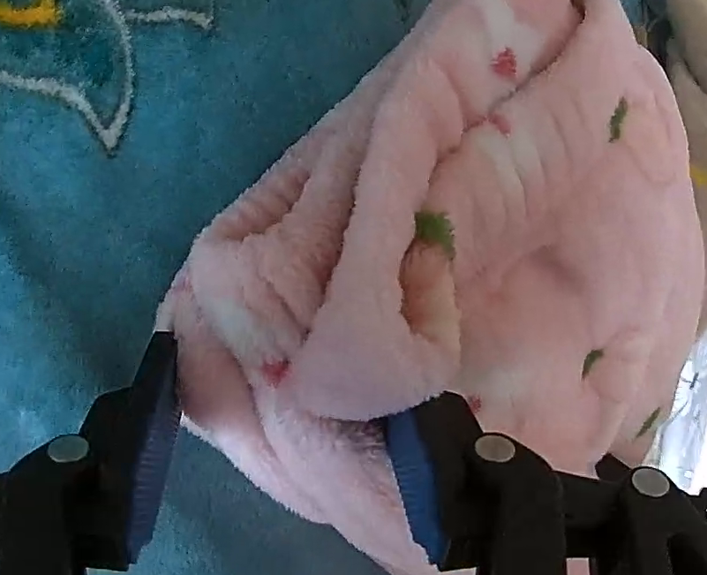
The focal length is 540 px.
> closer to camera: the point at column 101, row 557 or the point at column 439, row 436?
The point at column 101, row 557.
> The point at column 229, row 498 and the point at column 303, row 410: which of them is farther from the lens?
The point at column 229, row 498.
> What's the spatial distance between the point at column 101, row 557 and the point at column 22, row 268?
~6.2 cm.
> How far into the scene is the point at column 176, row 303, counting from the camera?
~10.7 cm.
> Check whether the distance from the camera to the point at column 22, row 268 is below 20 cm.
Yes.
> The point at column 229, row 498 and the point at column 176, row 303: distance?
~6.8 cm.
